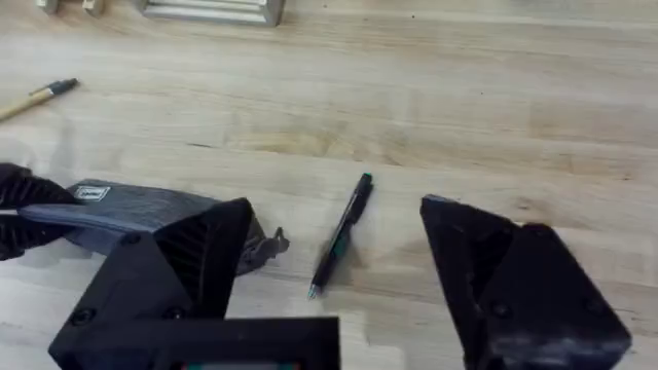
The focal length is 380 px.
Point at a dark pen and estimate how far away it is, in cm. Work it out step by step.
Position in the image: (342, 233)
Edge pixels: (312, 298), (371, 176)
Span in pixels = √((371 − 312)² + (298 − 176)²) = 136 px
Actual span ≈ 14.0 cm
Depth = focal length × actual span / span in pixels = 380 × 14.0 / 136 = 39.1 cm
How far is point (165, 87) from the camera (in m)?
0.46
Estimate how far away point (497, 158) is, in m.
0.40
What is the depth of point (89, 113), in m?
0.47
